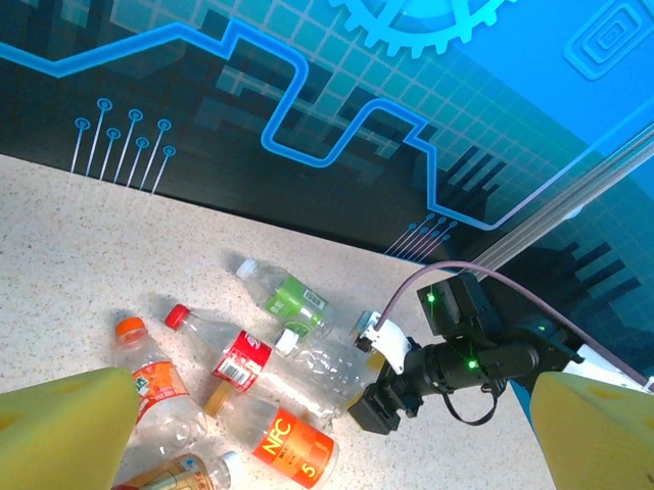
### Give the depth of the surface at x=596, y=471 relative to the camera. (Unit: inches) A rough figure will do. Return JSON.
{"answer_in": 3}

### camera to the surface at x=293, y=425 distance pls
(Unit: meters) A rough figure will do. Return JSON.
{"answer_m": 0.44}

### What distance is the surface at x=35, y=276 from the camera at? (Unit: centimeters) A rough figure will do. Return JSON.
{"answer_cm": 45}

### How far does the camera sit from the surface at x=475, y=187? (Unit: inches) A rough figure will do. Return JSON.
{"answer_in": 31}

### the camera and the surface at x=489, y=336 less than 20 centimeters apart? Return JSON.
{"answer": false}

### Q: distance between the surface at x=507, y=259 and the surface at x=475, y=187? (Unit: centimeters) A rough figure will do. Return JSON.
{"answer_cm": 26}

